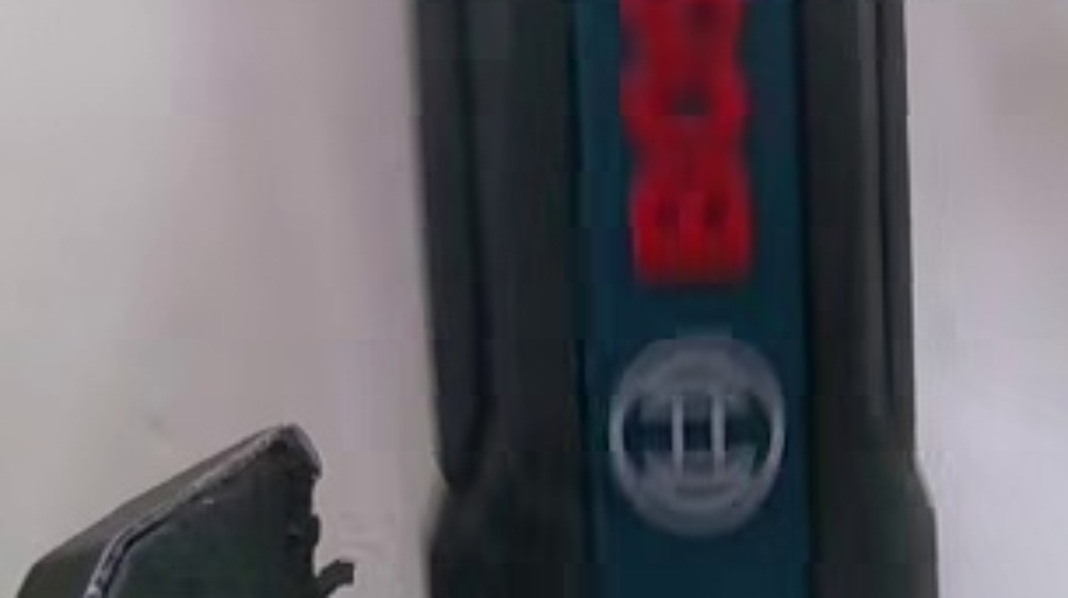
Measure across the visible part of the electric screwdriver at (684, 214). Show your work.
Physical span: about 3.1 cm
Edge pixels: (425, 220), (908, 209)
Span in pixels = sqrt((908 - 425)^2 + (220 - 209)^2) = 483 px
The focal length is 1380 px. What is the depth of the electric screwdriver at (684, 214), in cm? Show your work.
Depth = focal length * physical span / span in pixels = 1380 * 3.1 / 483 = 8.9 cm
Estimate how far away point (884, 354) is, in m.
0.09
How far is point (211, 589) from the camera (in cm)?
8.9
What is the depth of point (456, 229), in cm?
8.9
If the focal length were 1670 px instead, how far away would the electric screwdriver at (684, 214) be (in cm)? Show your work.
Depth = focal length * physical span / span in pixels = 1670 * 3.1 / 483 = 10.7 cm
